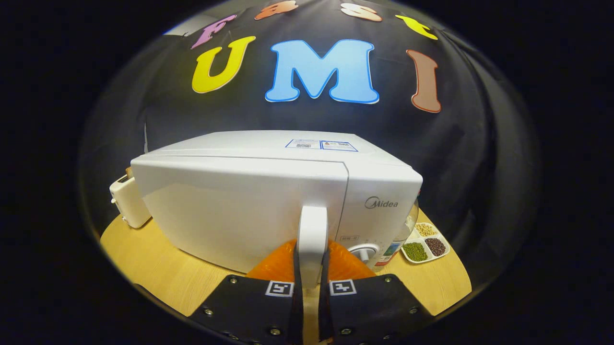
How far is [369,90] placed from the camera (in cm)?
39.1

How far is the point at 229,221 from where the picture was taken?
135mm

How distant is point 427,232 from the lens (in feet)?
0.988

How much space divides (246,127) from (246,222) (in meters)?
0.470

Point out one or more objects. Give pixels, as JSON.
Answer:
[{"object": "wooden table", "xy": [158, 268]}]

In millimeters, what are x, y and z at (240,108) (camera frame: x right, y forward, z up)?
(-250, 463, 287)

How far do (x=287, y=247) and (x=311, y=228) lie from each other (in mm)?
33

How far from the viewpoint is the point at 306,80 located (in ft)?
1.328

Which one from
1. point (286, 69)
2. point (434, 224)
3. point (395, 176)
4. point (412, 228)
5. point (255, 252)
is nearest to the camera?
point (395, 176)

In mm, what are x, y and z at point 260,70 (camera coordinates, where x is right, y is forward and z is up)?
(-173, 398, 429)

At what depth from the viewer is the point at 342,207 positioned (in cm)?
12.0

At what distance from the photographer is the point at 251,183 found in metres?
0.113

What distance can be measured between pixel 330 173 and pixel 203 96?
681 millimetres

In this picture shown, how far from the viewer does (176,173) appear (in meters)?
0.113

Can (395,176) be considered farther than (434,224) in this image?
No

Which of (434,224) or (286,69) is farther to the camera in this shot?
(434,224)

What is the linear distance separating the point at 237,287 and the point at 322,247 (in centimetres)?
6.8

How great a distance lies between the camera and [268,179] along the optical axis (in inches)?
4.36
